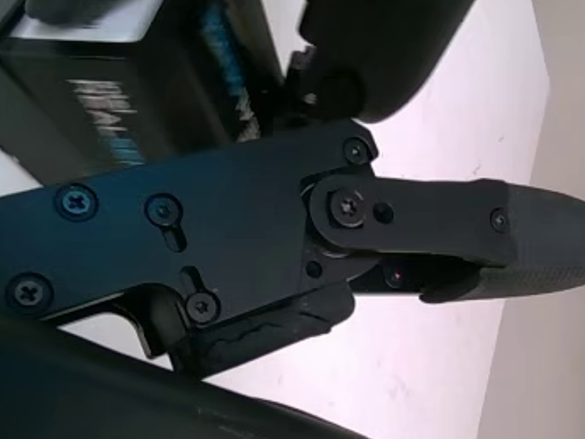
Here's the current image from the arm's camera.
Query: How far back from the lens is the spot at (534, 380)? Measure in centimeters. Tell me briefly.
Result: 81.2 centimeters or so.
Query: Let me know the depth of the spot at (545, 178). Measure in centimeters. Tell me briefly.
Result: The spot at (545, 178) sits about 96.1 centimeters away.
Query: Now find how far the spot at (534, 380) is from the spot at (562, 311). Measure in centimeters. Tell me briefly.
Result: Straight line: 10.5 centimeters.
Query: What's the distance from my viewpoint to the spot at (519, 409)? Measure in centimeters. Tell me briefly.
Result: I'd say 80.1 centimeters.
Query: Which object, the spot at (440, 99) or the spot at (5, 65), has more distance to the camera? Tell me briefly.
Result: the spot at (440, 99)
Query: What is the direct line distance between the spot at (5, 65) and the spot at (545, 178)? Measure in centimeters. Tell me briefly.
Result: Just about 87.6 centimeters.
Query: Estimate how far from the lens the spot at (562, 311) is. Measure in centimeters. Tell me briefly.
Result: About 84.7 centimeters.
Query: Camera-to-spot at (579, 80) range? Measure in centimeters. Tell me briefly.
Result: Depth: 103.7 centimeters.
